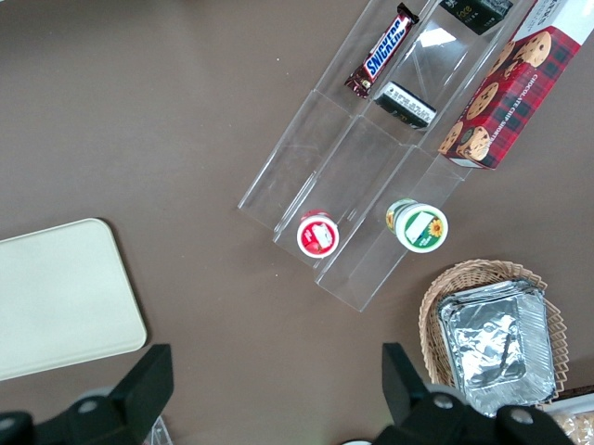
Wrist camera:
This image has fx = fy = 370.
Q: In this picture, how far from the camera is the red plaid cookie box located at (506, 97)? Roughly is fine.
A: That's 45 centimetres.
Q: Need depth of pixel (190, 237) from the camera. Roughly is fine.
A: 63 centimetres from the camera.
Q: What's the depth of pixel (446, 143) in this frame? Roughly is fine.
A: Around 54 centimetres.
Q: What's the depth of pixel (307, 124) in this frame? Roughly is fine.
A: Approximately 60 centimetres.
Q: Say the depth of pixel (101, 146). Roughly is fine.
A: Depth: 61 centimetres.
